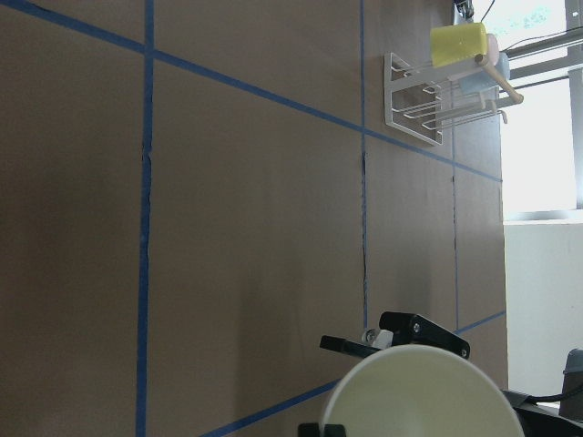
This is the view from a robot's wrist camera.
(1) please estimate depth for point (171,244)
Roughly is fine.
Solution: Point (171,244) has a depth from the camera of 426 mm.
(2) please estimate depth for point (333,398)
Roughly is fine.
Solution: Point (333,398) has a depth from the camera of 227 mm.
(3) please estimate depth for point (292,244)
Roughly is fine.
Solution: Point (292,244) has a depth from the camera of 564 mm.
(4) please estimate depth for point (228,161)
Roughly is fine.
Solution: Point (228,161) has a depth from the camera of 485 mm.
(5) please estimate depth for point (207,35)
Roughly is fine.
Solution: Point (207,35) has a depth from the camera of 470 mm.
